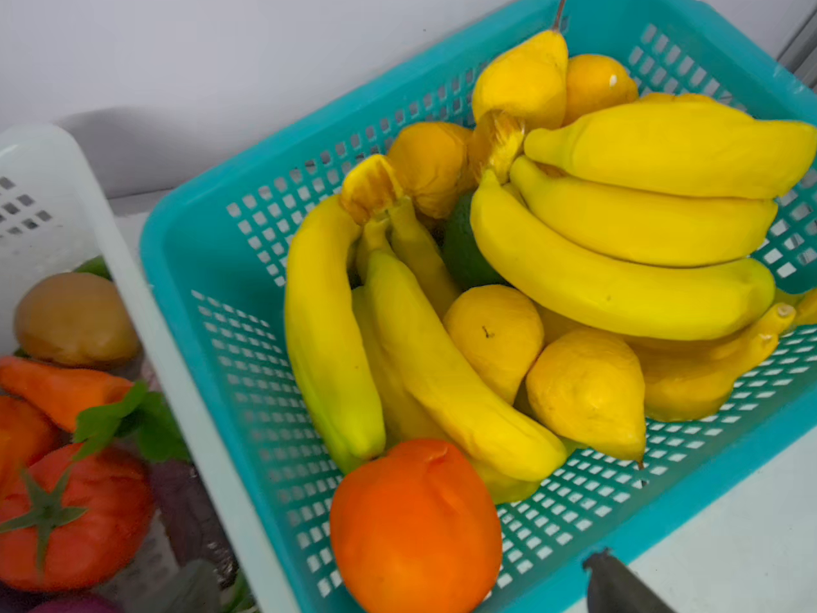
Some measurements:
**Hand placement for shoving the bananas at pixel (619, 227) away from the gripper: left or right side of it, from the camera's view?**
Left

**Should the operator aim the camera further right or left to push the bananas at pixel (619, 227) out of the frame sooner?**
Left

